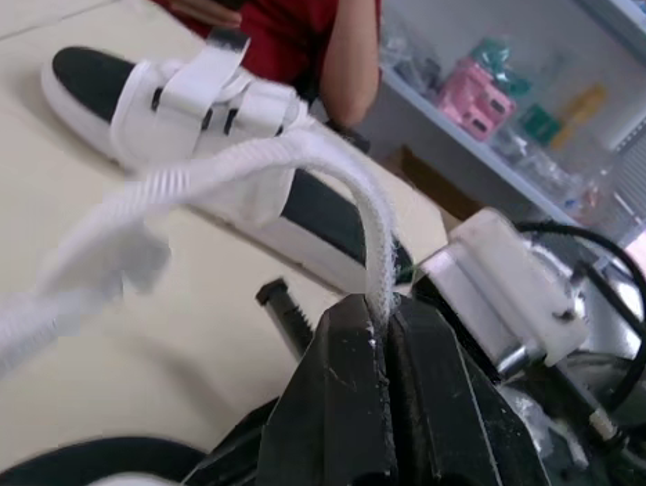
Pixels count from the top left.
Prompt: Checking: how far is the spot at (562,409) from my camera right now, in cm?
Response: I'd say 15.3 cm.

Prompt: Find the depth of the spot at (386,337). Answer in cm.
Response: The depth is 8.0 cm.

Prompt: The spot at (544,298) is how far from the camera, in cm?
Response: 14.7 cm or so.

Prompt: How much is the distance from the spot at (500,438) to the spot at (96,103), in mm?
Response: Close to 300 mm.

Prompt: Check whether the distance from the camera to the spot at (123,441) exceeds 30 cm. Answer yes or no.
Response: no

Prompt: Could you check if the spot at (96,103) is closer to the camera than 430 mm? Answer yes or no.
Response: yes

